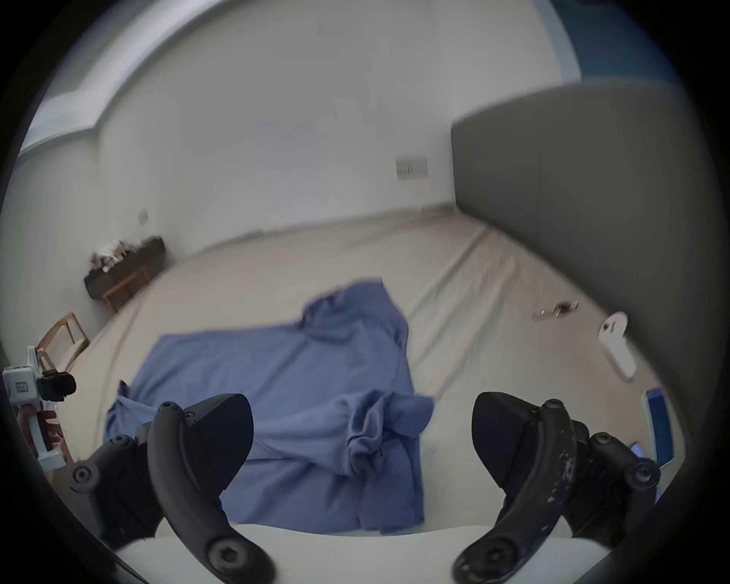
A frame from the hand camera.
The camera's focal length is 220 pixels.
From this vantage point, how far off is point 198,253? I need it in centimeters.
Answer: 129.8 centimetres
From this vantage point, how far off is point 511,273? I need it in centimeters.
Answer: 47.7 centimetres
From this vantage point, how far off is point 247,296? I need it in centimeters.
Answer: 57.6 centimetres
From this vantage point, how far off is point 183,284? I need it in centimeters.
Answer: 78.9 centimetres
